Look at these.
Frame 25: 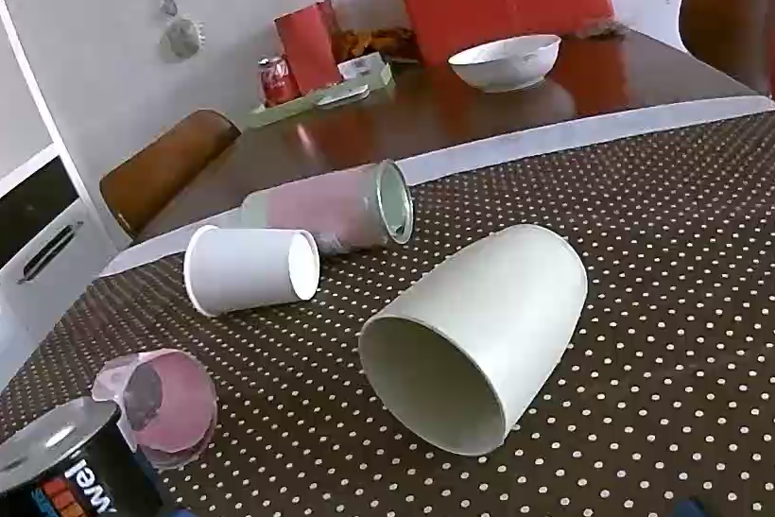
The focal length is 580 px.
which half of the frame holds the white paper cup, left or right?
Left.

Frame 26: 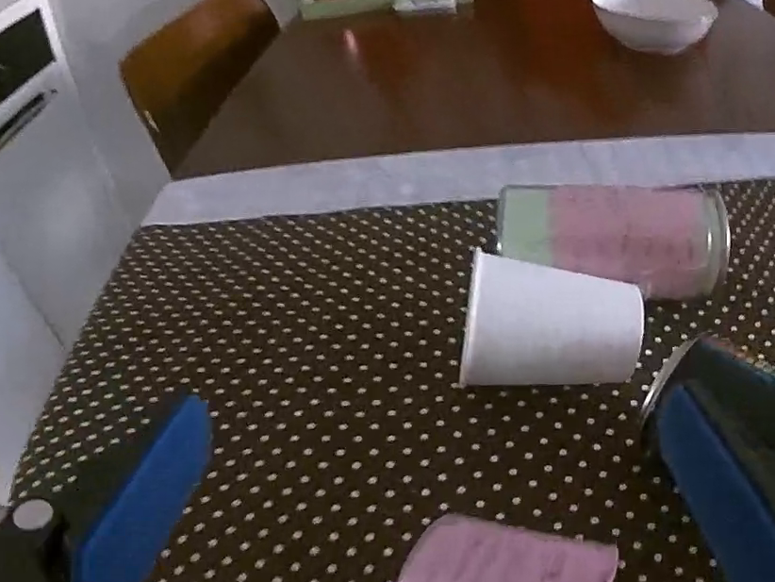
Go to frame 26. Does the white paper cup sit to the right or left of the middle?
Right.

